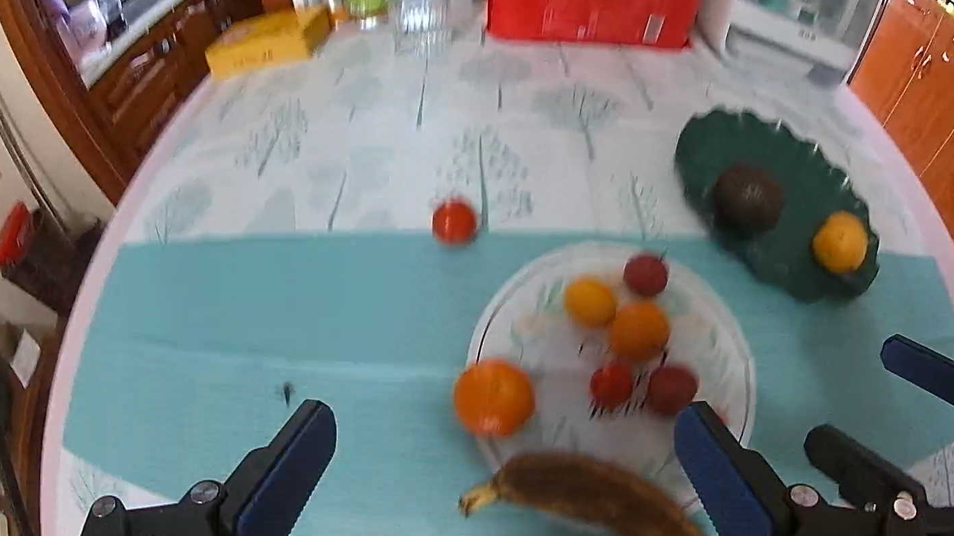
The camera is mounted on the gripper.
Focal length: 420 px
Input: Does the red tomato at [455, 219] measure less than 2 in in width?
Output: Yes
Input: Moving the red tomato at [455, 219] horizontally to reach the green plate at [719, 139]: right or left?
Output: Right
